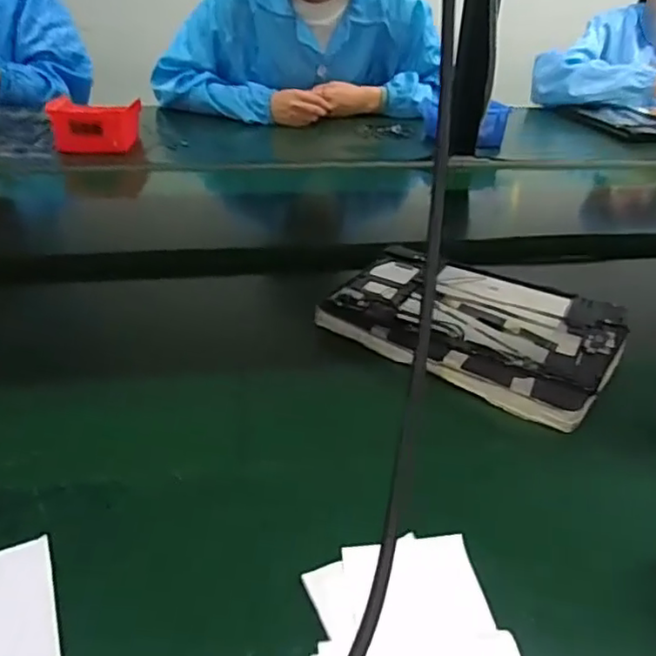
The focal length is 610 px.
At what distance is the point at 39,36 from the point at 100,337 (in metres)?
0.698

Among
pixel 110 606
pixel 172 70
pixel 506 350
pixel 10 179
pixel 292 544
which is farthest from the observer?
pixel 10 179

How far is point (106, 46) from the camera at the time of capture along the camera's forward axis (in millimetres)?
2071

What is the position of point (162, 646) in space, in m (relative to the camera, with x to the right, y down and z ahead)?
(-0.081, 0.156, 0.298)

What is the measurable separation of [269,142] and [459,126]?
0.377m

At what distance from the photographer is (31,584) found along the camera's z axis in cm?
32.3

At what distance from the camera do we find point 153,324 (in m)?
0.891

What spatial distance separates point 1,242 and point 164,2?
3.489 ft

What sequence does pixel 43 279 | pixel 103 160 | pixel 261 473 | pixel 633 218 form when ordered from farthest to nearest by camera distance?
pixel 633 218 > pixel 103 160 > pixel 43 279 > pixel 261 473

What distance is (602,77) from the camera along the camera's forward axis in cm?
122.7

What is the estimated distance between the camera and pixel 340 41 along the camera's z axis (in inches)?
44.21

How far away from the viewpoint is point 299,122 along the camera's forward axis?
113.8 cm

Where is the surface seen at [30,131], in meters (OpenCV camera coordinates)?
(-0.503, -0.332, 1.030)

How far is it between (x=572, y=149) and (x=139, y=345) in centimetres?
98.0

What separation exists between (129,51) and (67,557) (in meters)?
2.095

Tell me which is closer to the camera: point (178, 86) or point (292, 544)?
point (292, 544)

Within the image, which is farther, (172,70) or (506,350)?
(172,70)

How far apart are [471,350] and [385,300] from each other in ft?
0.322

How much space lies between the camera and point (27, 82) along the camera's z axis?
1.182m

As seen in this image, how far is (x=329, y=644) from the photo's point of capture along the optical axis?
0.977 ft

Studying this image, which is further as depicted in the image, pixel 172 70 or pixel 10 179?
pixel 10 179

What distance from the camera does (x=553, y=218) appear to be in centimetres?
263.8

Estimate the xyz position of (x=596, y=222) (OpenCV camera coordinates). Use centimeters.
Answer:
(71.5, -28.2, 162.1)
